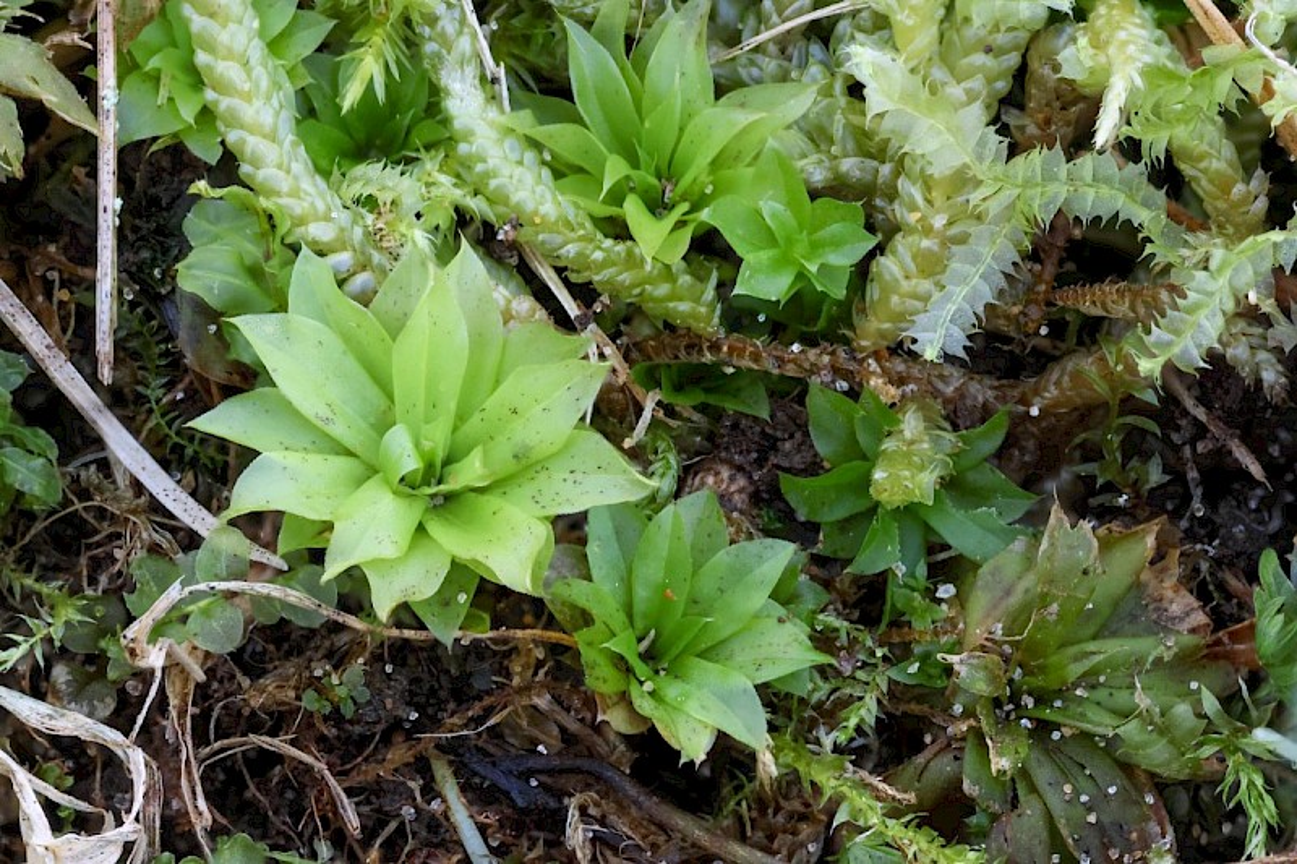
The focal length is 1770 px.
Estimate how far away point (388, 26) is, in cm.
7.6
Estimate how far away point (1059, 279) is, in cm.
8.1
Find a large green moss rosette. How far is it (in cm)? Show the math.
Location: (420, 435)
Opposite edges: (235, 325), (637, 496)
Size in pixels = sqrt((637 - 235)**2 + (496 - 325)**2) = 437 px
Physical size ~ 1.8 cm
Distance from the camera = focal length * physical size / size in pixels = 1770 * 1.8 / 437 = 7.3 cm
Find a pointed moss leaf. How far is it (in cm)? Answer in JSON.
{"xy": [430, 368], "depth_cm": 7.3}
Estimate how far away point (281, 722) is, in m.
0.080
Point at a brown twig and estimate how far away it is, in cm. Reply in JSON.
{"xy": [1213, 425], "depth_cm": 7.9}
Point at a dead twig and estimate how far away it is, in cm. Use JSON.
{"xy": [291, 754], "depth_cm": 7.8}
